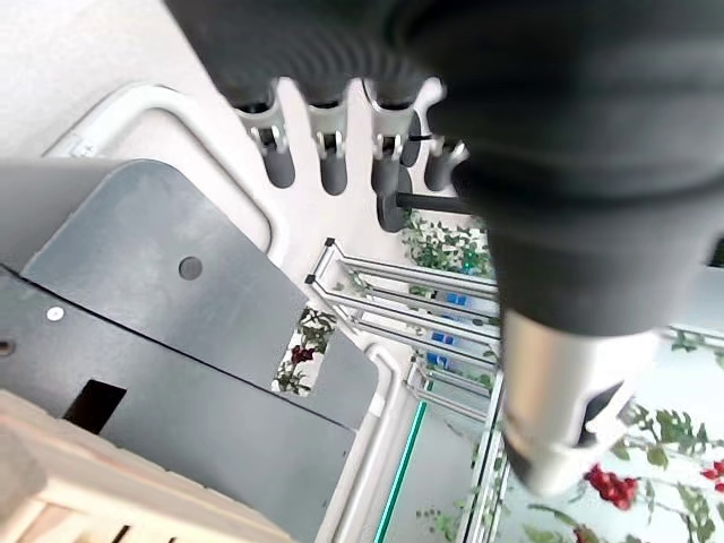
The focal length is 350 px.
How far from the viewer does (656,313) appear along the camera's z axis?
65mm

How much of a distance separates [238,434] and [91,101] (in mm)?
598

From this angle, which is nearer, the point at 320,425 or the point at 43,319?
the point at 43,319

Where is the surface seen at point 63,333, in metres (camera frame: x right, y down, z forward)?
(-0.227, 0.031, 0.264)

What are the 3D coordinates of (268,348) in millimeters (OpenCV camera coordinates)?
(-129, 73, 451)

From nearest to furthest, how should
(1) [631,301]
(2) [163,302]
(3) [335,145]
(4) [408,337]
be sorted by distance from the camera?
(1) [631,301] → (3) [335,145] → (2) [163,302] → (4) [408,337]

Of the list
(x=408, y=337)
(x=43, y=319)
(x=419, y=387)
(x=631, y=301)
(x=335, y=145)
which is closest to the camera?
(x=631, y=301)

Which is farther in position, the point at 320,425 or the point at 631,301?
the point at 320,425

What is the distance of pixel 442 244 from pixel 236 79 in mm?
1641

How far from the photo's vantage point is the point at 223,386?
397 millimetres

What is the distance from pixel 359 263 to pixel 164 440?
2.974ft

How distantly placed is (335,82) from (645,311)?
0.274 feet

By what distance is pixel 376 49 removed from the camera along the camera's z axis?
0.07m

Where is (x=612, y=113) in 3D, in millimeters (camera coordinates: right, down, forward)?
(32, -24, 47)

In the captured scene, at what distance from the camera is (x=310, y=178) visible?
1042 mm

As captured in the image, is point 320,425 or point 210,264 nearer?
point 210,264

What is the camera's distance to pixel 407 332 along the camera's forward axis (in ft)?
4.21

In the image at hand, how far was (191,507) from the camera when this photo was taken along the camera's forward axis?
0.25 meters

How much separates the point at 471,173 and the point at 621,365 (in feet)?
0.17

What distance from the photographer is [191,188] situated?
339 mm

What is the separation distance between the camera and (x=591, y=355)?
72 millimetres

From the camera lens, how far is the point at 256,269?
1.381 ft

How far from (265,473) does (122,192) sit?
0.38 meters
